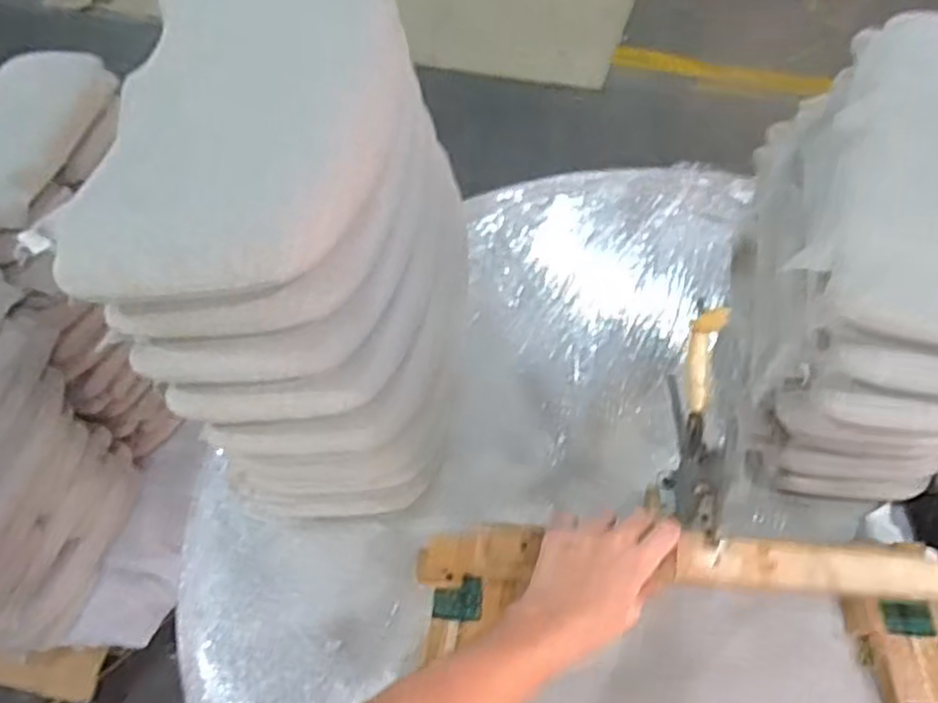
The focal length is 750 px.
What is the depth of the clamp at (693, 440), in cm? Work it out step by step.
Edges: (712, 308), (683, 528)
True span ≈ 19.9 cm
Span in the image = √((712 − 683)² + (528 − 308)²) = 222 px
Depth = focal length × true span / span in the image = 750 × 19.9 / 222 = 67.2 cm
